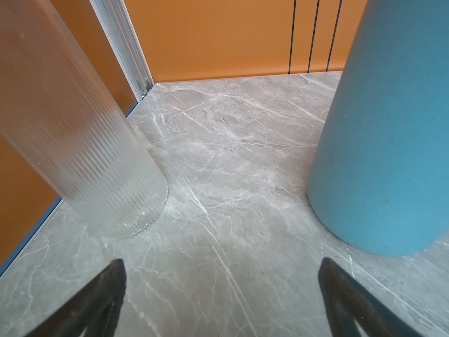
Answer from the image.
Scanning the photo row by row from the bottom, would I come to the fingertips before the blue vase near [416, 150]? Yes.
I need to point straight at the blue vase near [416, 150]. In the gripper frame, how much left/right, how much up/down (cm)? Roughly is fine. 10 cm right, then 5 cm up.
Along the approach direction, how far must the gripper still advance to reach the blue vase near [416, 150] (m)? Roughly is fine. 0.03 m.
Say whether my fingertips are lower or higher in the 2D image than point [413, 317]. Higher.
